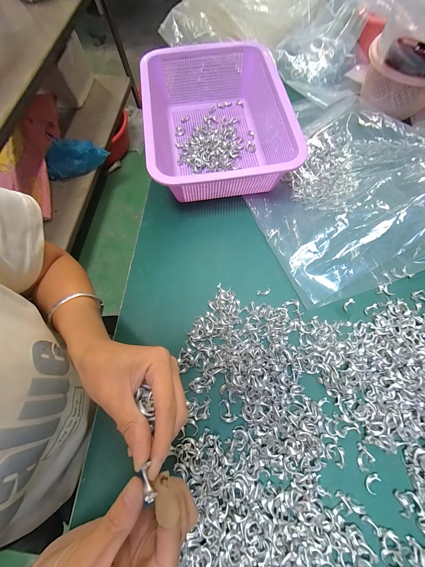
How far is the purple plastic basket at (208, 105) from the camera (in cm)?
36.9
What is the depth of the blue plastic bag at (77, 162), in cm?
101.5
